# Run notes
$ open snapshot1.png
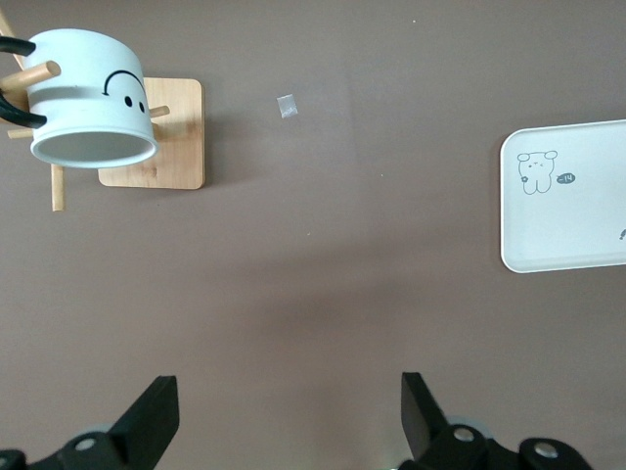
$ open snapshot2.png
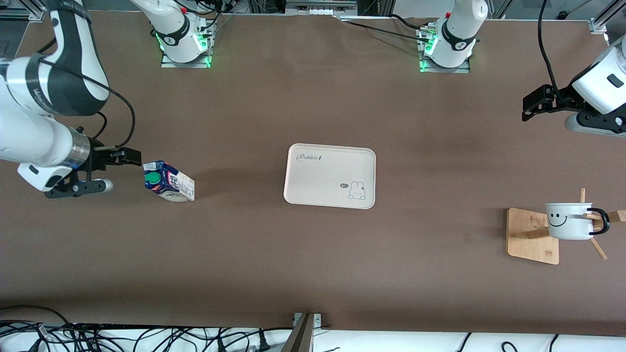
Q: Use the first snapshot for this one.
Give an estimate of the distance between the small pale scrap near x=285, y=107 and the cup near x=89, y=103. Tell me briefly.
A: 316 millimetres or so.
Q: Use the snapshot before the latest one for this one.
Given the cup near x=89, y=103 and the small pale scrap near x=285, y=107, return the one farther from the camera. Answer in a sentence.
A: The small pale scrap is the farther one.
